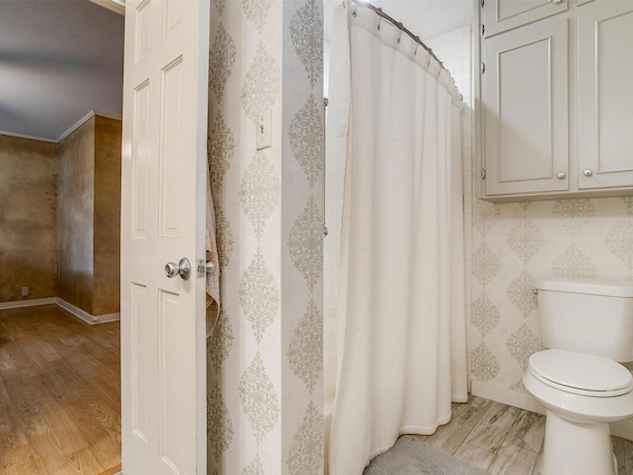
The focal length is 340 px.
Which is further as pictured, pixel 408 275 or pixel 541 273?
pixel 541 273

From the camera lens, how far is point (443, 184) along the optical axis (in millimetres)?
1933

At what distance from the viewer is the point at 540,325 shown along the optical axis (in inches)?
72.8

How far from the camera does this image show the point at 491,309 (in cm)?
218

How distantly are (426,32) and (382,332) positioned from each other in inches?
80.3

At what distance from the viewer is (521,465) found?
155cm

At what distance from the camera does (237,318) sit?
1.11 metres

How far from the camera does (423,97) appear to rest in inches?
70.3

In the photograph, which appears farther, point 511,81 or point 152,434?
point 511,81

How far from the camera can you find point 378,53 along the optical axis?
5.00 feet

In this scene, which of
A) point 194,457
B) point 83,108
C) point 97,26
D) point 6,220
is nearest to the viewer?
point 194,457

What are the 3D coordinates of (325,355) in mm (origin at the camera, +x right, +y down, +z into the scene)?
(37, 507, 1465)

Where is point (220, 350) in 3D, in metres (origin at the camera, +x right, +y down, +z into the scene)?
(-0.34, 0.40, 1.19)

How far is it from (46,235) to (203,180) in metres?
5.34

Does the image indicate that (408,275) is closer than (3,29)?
Yes

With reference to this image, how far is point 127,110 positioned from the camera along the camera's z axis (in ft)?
4.58

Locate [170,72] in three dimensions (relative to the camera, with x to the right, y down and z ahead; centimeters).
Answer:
(-49, -55, 114)

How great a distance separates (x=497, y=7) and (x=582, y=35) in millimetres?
460

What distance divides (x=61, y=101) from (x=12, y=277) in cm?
271

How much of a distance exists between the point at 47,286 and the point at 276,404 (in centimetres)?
554

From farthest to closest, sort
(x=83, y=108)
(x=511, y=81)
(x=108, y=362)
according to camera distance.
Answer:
(x=83, y=108)
(x=108, y=362)
(x=511, y=81)

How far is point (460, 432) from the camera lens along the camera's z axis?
180 centimetres

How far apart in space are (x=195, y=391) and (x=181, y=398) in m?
0.09
